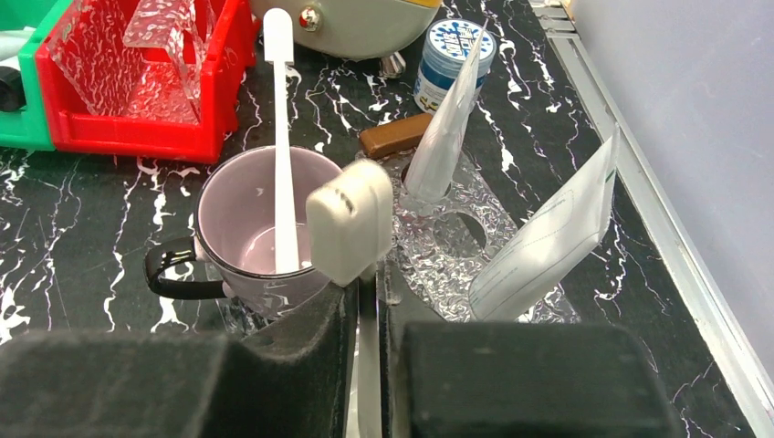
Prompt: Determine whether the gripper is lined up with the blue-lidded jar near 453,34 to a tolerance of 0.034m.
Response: Nope

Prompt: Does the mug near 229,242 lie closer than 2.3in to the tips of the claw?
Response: Nope

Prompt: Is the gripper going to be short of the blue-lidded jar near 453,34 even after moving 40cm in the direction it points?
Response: Nope

